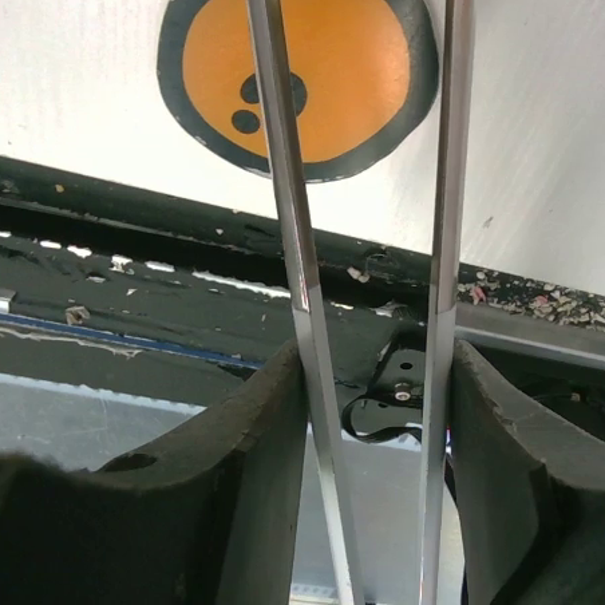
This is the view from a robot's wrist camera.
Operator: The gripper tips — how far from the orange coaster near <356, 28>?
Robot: 99 mm
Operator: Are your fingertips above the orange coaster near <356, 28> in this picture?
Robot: no
